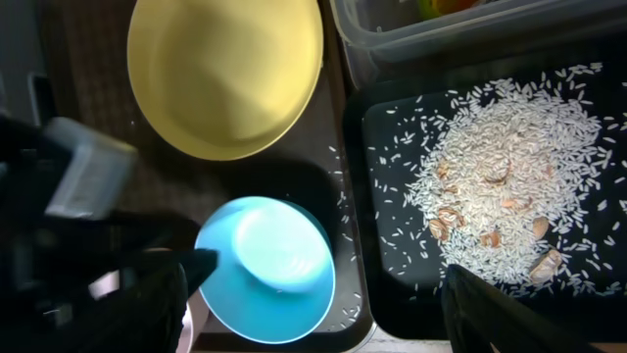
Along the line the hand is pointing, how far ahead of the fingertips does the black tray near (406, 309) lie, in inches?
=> 4.8 inches
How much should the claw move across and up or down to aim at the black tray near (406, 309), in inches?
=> right: 3.1 inches; down: 5.5 inches
